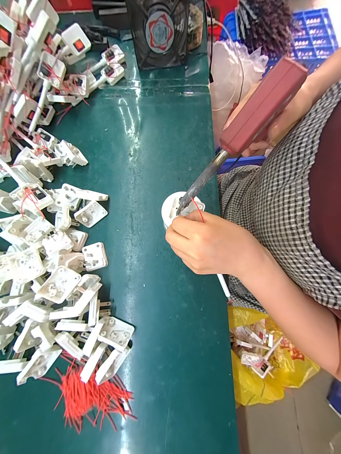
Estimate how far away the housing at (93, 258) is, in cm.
28.0
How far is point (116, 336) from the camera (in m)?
0.240
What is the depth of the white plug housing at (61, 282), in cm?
23.8
